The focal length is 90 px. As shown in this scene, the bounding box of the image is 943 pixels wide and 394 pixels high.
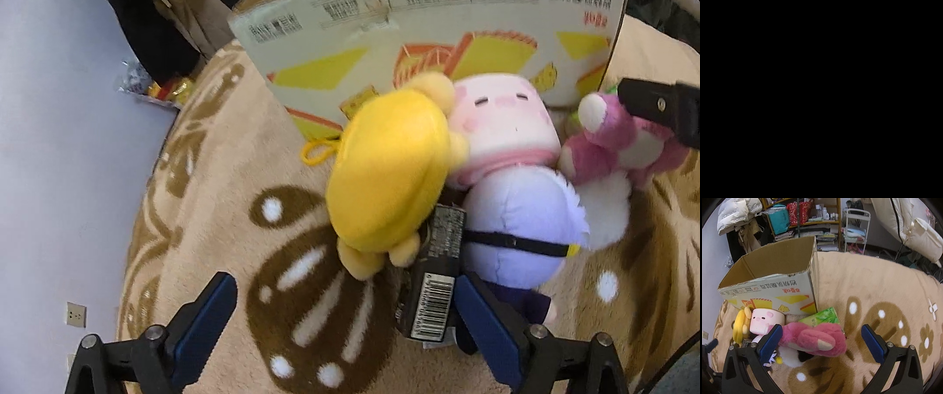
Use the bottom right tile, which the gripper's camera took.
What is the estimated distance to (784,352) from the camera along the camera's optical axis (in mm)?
131

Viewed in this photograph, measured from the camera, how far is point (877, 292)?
21.6cm

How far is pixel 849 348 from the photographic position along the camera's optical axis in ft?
0.515

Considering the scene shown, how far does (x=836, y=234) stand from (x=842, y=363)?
1.011m

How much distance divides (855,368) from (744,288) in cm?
25.0

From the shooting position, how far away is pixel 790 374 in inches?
5.34

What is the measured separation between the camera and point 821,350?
0.310 ft

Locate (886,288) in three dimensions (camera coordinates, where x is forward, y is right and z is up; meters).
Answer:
(0.219, 0.184, 0.027)

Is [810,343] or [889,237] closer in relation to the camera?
[810,343]

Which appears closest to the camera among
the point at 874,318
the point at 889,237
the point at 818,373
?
the point at 818,373

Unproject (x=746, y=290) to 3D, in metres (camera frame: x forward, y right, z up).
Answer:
(0.118, -0.127, 0.013)

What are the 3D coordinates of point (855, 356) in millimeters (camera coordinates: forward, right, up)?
(147, 66, -114)

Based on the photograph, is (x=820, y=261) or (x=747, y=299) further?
(x=820, y=261)

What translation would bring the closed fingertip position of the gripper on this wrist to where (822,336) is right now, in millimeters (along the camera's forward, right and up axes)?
(-36, 0, -5)

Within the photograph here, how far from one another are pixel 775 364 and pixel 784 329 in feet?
0.395

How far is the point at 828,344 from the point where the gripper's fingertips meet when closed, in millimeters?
42

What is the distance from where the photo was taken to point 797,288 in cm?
12.2

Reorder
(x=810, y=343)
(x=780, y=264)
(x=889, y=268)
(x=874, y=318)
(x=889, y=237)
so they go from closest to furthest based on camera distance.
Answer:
(x=810, y=343) < (x=874, y=318) < (x=780, y=264) < (x=889, y=268) < (x=889, y=237)

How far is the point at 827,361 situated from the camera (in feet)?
0.482

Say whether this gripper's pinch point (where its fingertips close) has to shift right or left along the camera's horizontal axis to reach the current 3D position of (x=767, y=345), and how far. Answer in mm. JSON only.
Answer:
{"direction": "left", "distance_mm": 51}

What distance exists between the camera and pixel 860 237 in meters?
0.593

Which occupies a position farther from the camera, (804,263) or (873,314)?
(804,263)

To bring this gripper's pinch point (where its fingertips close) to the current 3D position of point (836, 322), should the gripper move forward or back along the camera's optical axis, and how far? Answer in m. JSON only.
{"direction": "forward", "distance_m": 0.024}

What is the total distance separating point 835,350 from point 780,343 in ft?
0.245

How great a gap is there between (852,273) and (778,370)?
312 millimetres

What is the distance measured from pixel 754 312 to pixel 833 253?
32.2 cm

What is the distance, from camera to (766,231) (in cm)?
69.3
